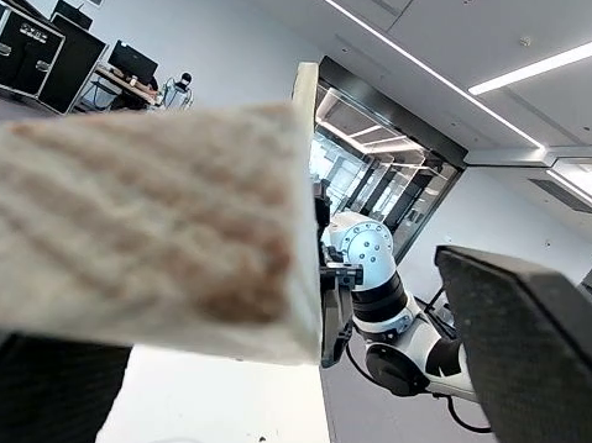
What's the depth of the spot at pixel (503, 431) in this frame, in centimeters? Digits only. 6.8
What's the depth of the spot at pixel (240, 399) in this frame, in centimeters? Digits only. 47.9
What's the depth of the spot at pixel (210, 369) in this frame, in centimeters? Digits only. 49.9
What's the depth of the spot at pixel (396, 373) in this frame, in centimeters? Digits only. 39.5
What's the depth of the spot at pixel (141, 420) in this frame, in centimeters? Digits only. 36.7
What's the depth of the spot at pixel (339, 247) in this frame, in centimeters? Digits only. 35.7
